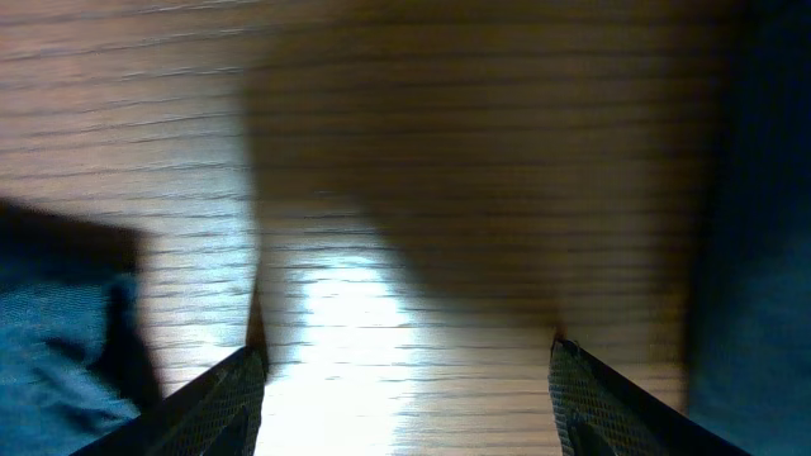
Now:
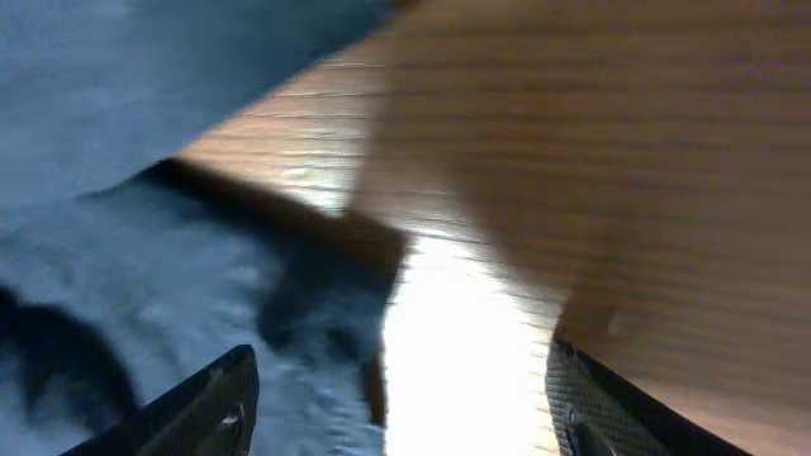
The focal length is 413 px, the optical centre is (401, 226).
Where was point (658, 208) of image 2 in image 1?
[366, 152]
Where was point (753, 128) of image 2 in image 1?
[427, 59]
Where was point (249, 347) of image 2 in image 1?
on the gripper
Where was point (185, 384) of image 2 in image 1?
on the gripper
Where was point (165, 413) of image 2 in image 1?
on the gripper
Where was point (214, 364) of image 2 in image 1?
on the gripper
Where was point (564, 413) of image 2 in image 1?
on the gripper
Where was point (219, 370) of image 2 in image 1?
on the gripper
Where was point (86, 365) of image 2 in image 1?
out of view
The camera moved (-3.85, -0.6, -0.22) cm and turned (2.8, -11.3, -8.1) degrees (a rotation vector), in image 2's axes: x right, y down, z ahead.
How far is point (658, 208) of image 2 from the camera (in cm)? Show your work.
Same point in image 1: (366, 152)
Lens distortion: small
Without the rotation = (366, 152) rotated by (-2.8, 11.3, 8.1) degrees = (457, 174)
Shift in x = 457 - 658 = -201 px
Pixels from centre = 457 - 401 = 56 px
Depth = (focal length * move right - pixels from centre * move ahead) / shift = (413 * (-3.85) - 56 * (-0.22)) / (-201) = (-1590.05 - (-12.32)) / (-201) = -1577.73 / (-201) = 7.8 cm
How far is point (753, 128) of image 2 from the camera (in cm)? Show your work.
Same point in image 1: (427, 59)
Lens distortion: small
Without the rotation = (427, 59) rotated by (-2.8, 11.3, 8.1) degrees = (532, 87)
Shift in x = 532 - 753 = -221 px
Pixels from centre = 532 - 401 = 131 px
Depth = (focal length * move right - pixels from centre * move ahead) / shift = (413 * (-3.85) - 131 * (-0.22)) / (-221) = (-1590.05 - (-28.82)) / (-221) = -1561.23 / (-221) = 7.1 cm
